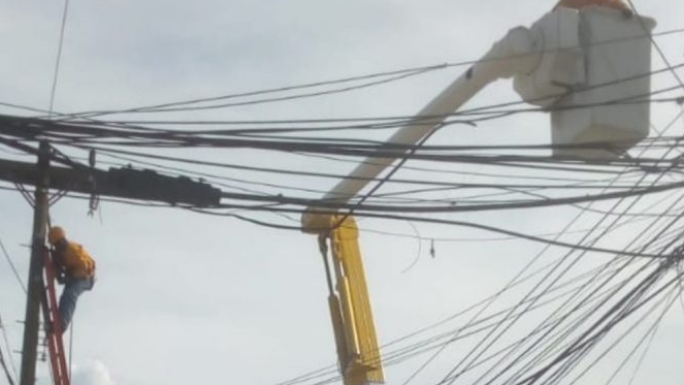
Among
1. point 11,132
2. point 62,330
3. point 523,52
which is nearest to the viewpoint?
point 11,132

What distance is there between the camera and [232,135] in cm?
854

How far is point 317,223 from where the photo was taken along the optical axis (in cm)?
1358

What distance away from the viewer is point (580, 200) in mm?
9071

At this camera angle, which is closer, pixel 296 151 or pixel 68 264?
pixel 296 151

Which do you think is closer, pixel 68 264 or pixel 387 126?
pixel 387 126

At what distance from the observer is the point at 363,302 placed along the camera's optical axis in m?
13.9

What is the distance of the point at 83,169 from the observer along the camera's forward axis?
8.62m

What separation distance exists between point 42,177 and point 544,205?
343cm

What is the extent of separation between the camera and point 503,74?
32.4 ft

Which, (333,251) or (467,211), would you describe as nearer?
(467,211)

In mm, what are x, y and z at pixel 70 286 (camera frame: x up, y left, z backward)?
(-878, 2536, -13082)

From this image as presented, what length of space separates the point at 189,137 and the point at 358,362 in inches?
213

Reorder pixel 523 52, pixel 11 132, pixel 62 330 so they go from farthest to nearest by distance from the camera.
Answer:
pixel 62 330
pixel 523 52
pixel 11 132

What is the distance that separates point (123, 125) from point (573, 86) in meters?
2.93

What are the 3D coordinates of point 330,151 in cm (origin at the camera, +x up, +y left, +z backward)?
(25, 7, -856)

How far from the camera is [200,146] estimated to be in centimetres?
850

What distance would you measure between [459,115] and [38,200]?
4.03 meters

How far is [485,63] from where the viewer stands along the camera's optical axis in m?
10.0

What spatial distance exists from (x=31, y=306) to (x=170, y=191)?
469 cm

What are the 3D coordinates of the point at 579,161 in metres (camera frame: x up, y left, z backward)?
(0.20, -1.51, -8.91)

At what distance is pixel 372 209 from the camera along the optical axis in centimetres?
895

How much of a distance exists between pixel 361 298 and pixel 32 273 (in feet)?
10.7
